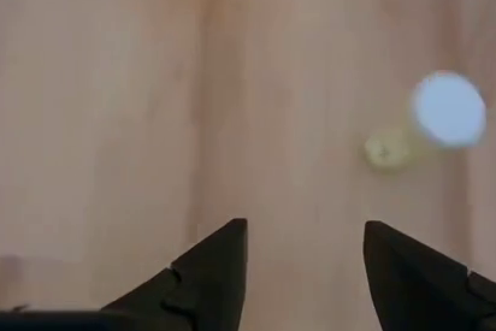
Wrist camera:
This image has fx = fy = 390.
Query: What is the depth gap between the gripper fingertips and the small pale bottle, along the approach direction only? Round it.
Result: Approx. 0.04 m.
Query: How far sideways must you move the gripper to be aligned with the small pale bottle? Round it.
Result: 0.05 m right.
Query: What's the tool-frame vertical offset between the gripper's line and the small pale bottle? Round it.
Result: 0.03 m up.
